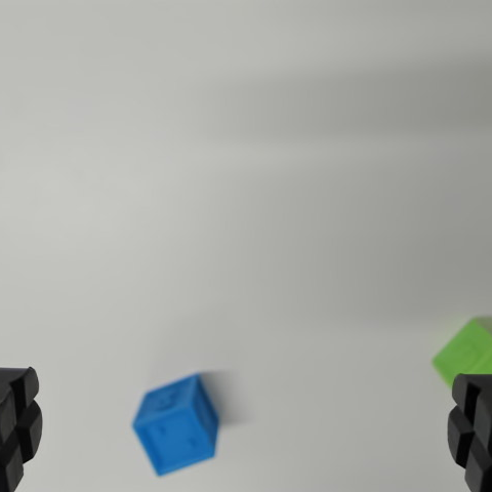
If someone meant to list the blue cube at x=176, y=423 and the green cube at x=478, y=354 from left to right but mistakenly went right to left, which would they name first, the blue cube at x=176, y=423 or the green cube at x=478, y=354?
the green cube
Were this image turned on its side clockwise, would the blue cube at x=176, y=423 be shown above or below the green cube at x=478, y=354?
above
